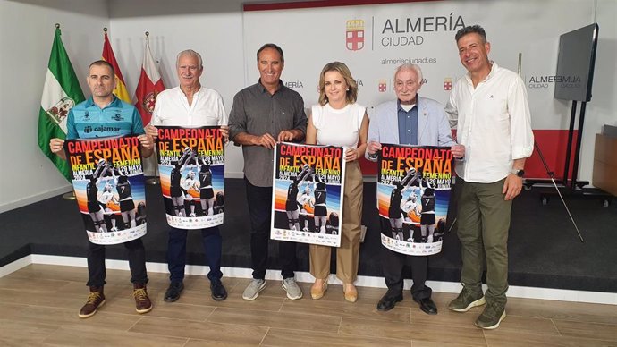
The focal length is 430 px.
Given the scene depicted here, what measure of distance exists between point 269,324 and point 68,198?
11.4 feet

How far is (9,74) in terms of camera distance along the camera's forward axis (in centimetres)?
439

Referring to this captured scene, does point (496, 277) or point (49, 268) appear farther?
point (49, 268)

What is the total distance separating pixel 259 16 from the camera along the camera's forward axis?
5.46m

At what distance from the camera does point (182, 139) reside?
2621 millimetres

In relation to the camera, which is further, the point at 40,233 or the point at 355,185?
the point at 40,233

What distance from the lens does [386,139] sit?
2508 mm

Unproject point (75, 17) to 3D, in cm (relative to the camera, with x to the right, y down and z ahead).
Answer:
(-282, -189, 523)

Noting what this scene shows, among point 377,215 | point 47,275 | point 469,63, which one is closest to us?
point 469,63

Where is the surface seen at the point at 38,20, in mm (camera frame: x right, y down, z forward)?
(-2930, -1661, 4688)

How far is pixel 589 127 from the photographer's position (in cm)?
502

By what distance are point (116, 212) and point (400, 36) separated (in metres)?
3.94

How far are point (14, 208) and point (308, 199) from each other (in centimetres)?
362

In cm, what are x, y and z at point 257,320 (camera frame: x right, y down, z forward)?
(-31, 89, 261)

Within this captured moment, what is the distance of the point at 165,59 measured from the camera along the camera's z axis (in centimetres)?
580

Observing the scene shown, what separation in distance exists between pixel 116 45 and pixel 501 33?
194 inches

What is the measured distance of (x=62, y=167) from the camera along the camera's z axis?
4633 mm

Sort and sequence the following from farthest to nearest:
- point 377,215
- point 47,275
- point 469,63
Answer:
point 377,215
point 47,275
point 469,63

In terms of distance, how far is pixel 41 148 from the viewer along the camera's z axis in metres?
4.54

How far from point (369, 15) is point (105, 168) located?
3819 millimetres

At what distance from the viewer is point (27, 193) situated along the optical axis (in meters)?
4.73

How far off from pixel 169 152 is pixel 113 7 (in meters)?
4.22

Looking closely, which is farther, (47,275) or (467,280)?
(47,275)
